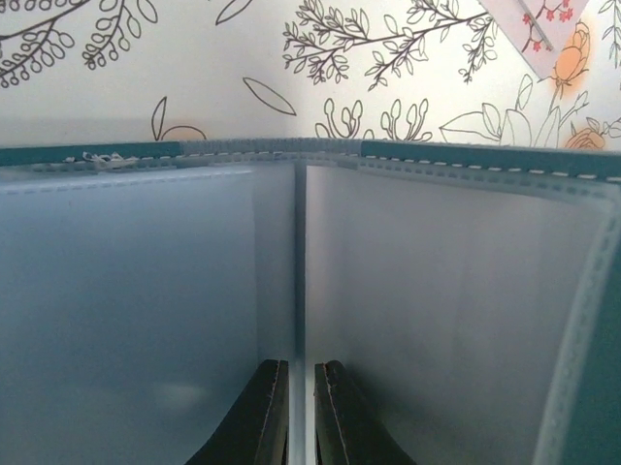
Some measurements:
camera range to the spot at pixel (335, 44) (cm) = 9.5
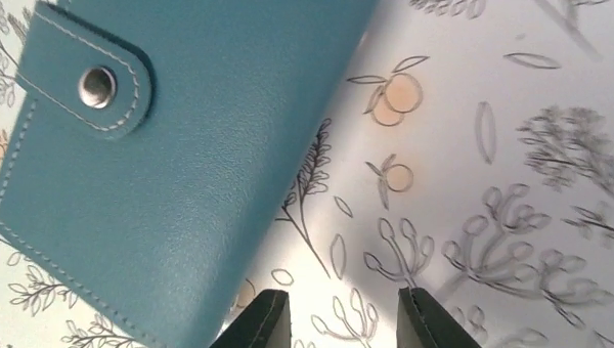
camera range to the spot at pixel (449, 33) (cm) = 9.8
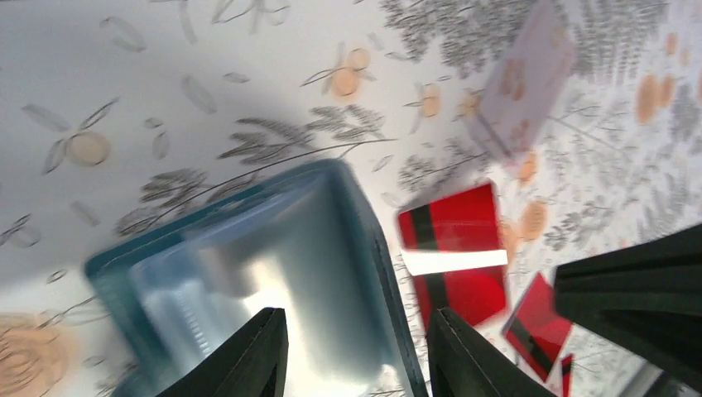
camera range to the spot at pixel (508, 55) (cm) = 19.2
